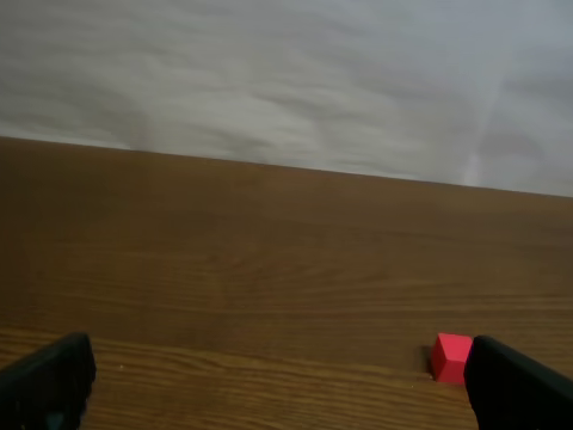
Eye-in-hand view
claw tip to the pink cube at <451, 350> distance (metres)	0.251
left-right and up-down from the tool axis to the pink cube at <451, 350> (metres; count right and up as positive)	(0.126, -0.151)
